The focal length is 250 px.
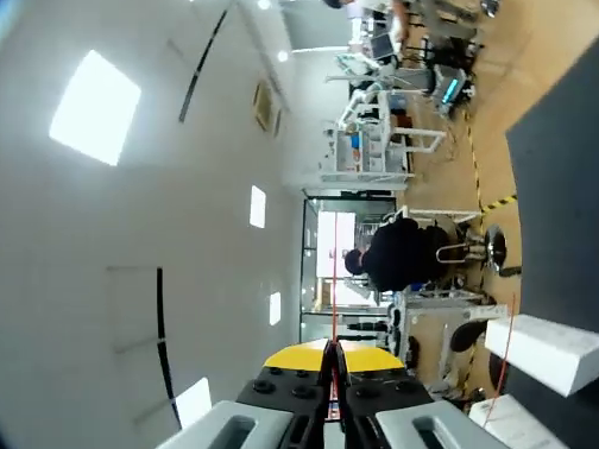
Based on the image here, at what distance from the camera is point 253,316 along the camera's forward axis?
3.683 metres

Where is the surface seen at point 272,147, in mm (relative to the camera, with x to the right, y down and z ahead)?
(-507, -1383, 4392)

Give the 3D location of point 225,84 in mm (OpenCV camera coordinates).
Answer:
(-935, -1652, 2573)

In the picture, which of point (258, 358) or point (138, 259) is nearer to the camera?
point (138, 259)

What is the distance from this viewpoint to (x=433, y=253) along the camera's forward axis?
1444mm

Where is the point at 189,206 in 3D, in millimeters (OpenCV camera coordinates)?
(-1045, -178, 2211)

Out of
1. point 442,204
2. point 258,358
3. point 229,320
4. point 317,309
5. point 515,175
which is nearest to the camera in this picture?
point 515,175

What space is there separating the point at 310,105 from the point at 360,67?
1488 mm

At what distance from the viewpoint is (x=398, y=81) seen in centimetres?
221.7

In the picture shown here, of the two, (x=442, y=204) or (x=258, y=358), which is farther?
(x=258, y=358)

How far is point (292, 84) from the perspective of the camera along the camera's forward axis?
16.665 ft

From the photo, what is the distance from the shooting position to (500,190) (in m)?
1.443

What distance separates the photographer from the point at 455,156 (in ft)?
7.472

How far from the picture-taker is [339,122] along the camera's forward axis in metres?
2.517

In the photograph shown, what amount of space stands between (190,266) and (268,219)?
7.291ft

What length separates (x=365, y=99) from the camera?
7.617 feet

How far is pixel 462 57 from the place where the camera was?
1.556 m

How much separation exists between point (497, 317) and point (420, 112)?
11.009 feet

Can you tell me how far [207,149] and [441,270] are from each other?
2410 mm

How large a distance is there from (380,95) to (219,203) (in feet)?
7.885

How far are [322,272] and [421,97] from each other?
312.0 centimetres

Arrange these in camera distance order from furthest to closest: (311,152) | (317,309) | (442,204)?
(317,309)
(311,152)
(442,204)
